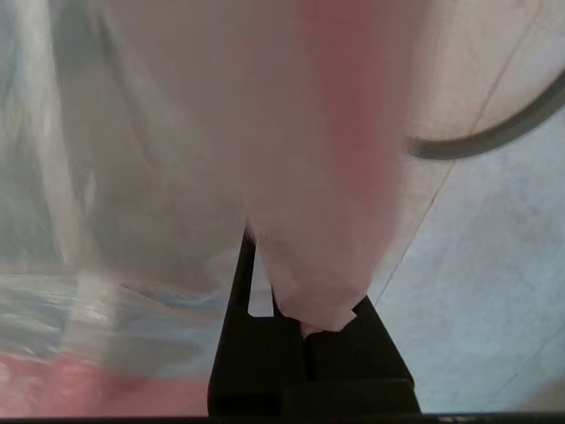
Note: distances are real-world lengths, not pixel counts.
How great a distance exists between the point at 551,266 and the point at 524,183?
0.154 meters

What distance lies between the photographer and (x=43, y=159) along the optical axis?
316mm

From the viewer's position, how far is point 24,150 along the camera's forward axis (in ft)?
1.015

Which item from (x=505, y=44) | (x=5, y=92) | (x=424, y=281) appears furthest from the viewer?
(x=424, y=281)

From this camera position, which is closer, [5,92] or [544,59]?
[5,92]

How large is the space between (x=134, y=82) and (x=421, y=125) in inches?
10.74

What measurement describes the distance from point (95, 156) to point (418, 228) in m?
0.357

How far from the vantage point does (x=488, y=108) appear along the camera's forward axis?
1.265ft

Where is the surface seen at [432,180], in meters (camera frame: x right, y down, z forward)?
(0.161, -0.034, 0.423)

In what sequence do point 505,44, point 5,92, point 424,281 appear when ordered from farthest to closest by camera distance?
point 424,281 > point 505,44 > point 5,92

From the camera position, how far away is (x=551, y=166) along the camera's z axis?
43.3cm

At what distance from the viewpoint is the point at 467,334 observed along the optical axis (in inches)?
22.69

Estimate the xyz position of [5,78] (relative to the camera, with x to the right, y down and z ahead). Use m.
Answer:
(-0.221, -0.107, 0.283)

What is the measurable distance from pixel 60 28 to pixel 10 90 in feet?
0.222

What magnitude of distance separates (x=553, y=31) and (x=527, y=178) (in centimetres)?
15.3

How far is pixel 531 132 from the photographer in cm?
40.6

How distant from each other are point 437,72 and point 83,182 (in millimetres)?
340

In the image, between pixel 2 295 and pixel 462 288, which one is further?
pixel 462 288

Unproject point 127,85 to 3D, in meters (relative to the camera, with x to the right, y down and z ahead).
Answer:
(-0.125, -0.102, 0.295)

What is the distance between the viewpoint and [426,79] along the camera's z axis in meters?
0.355

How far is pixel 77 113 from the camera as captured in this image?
11.95 inches

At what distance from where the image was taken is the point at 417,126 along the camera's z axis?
387mm
